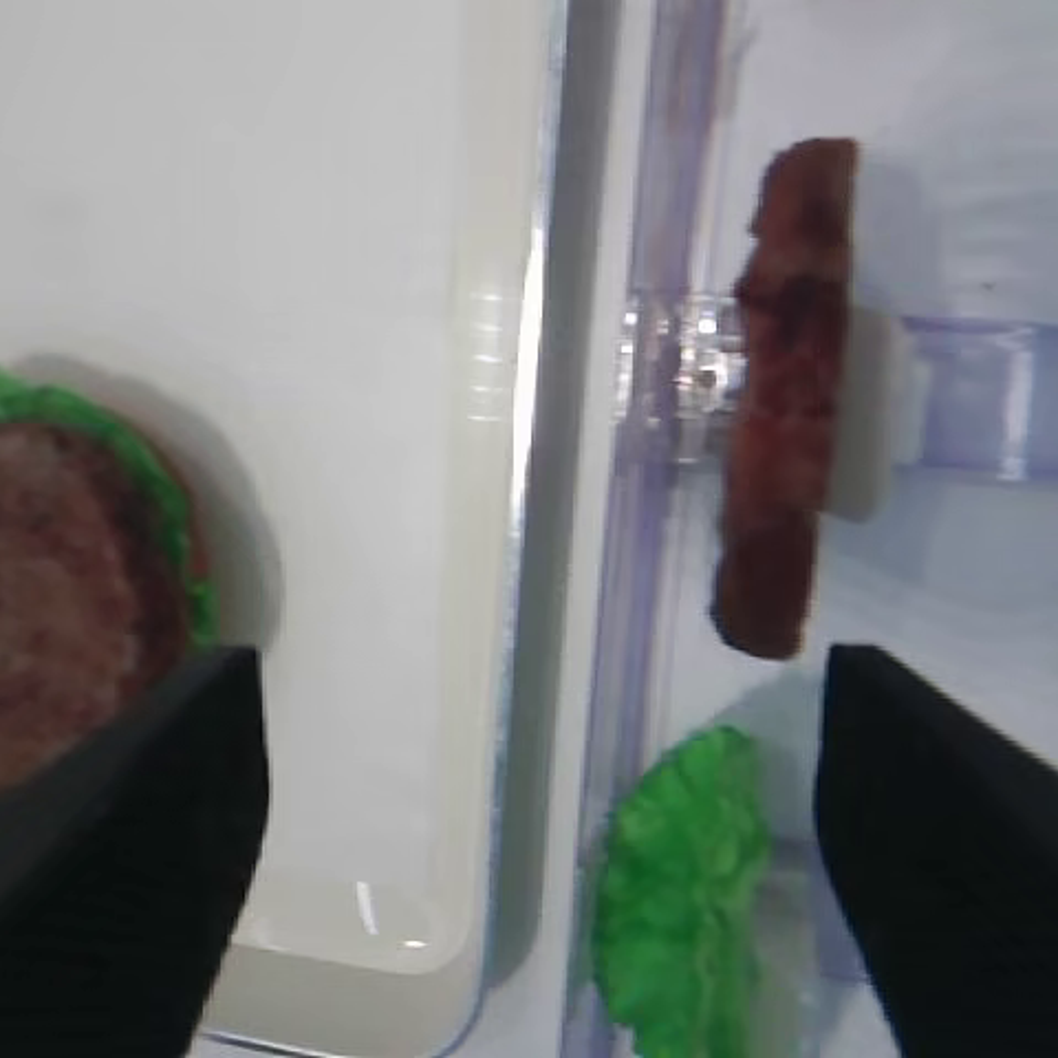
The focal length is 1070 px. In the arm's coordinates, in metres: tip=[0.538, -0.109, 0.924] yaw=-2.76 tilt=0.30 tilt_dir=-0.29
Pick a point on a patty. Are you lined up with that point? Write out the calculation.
Patty: pixel (12, 596)
Spot straight below the gripper: (676, 494)
Error right in the picture ≈ -0.151 m
Error up in the picture ≈ -0.024 m
Picture right, in the arm's axes = (cos(yaw), sin(yaw)) = (cos(-2.76), sin(-2.76)) = (-0.928, -0.372)
Picture up, in the arm's axes = (-sin(yaw), cos(yaw)) = (0.372, -0.928)
Move = error right × picture right + error up × picture up = -0.151 × (-0.928, -0.372) + (-0.024) × (0.372, -0.928) = (0.131, 0.078) m
Goal = tip + move = (0.538, -0.109) + (0.131, 0.078) = (0.669, -0.031) m
Distance to move = √(0.131² + 0.078²) = 0.152 m
Lined up (within 0.02 m)? 0.152 ≥ 0.02, so no
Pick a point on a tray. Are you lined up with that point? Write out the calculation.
Tray: pixel (252, 221)
Spot straight below the gripper: (676, 494)
Error right in the picture ≈ -0.105 m
Error up in the picture ≈ 0.064 m
Picture right, in the arm's axes = (cos(yaw), sin(yaw)) = (cos(-2.76), sin(-2.76)) = (-0.928, -0.372)
Picture up, in the arm's axes = (-sin(yaw), cos(yaw)) = (0.372, -0.928)
Move = error right × picture right + error up × picture up = -0.105 × (-0.928, -0.372) + 0.064 × (0.372, -0.928) = (0.121, -0.020) m
Goal = tip + move = (0.538, -0.109) + (0.121, -0.020) = (0.659, -0.129) m
Distance to move = √(0.121² + (-0.020)²) = 0.123 m
Lined up (within 0.02 m)? 0.123 ≥ 0.02, so no
